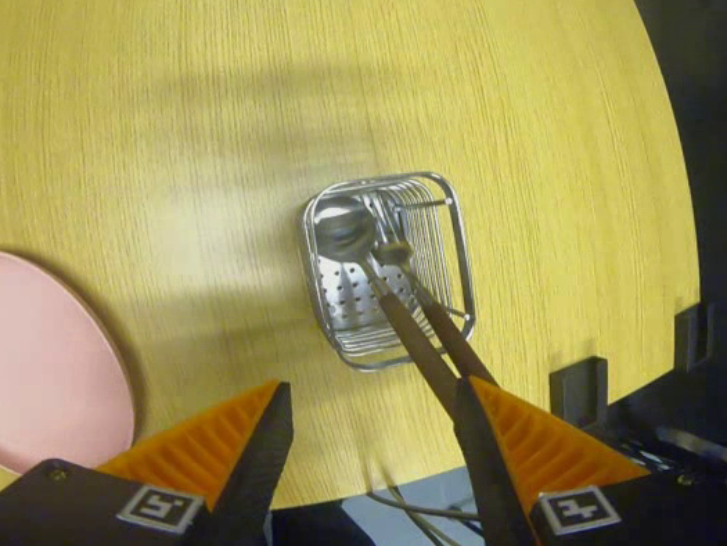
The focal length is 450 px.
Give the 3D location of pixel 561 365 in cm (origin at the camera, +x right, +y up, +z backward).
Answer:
(17.7, -10.1, -37.9)

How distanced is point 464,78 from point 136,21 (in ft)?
0.879

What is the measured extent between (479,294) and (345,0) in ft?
0.949

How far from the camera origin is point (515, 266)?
353 mm

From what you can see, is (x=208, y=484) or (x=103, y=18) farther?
(x=103, y=18)

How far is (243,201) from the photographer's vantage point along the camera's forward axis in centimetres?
29.5

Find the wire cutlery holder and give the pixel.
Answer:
(443, 252)

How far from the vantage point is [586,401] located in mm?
377

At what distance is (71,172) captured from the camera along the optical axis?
0.860 ft

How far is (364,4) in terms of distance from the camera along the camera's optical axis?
302 mm

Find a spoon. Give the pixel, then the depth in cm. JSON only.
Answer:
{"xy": [344, 230], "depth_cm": 29.2}

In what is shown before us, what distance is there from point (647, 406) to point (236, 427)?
1.440 meters

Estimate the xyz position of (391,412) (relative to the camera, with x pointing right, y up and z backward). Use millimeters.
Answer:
(20, -124, -335)

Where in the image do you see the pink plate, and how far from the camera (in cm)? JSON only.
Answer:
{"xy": [18, 356], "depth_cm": 25.3}

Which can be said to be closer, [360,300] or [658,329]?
[360,300]

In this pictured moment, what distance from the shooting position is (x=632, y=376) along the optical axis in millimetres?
412

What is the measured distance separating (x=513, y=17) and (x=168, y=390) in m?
0.455

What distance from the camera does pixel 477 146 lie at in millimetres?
335

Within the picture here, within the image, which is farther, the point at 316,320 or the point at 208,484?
the point at 316,320

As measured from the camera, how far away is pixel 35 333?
0.255 metres
